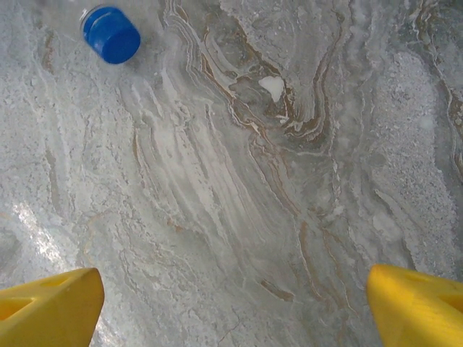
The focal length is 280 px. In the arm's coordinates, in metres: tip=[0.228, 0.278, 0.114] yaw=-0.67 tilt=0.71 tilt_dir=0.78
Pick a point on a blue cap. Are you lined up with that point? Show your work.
Blue cap: pixel (110, 32)
Where the gripper would land if it went straight down: (220, 265)
Gap right in the image: about -0.072 m
Gap up in the image: about 0.149 m
Image right, in the arm's axes = (cos(yaw), sin(yaw)) = (cos(-0.67), sin(-0.67)) = (0.784, -0.621)
Image up, in the arm's axes = (-sin(yaw), cos(yaw)) = (0.621, 0.784)
Move = gap right * image right + gap up * image up = -0.072 * (0.784, -0.621) + 0.149 * (0.621, 0.784) = (0.036, 0.162) m
Target = tip + move = (0.228, 0.278) + (0.036, 0.162) = (0.264, 0.440) m
Distance to move = sqrt(0.036^2 + 0.162^2) = 0.166 m
Lined up (within 0.02 m)? 0.166 >= 0.02, so no
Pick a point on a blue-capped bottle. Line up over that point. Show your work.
Blue-capped bottle: pixel (94, 21)
Where the gripper would land if it went straight down: (220, 265)
Gap right in the image: about -0.085 m
Gap up in the image: about 0.160 m
Image right, in the arm's axes = (cos(yaw), sin(yaw)) = (cos(-0.67), sin(-0.67)) = (0.784, -0.621)
Image up, in the arm's axes = (-sin(yaw), cos(yaw)) = (0.621, 0.784)
Move = gap right * image right + gap up * image up = -0.085 * (0.784, -0.621) + 0.160 * (0.621, 0.784) = (0.033, 0.178) m
Target = tip + move = (0.228, 0.278) + (0.033, 0.178) = (0.261, 0.456) m
Distance to move = sqrt(0.033^2 + 0.178^2) = 0.181 m
Already lined up (within 0.02 m)? 0.181 >= 0.02, so no
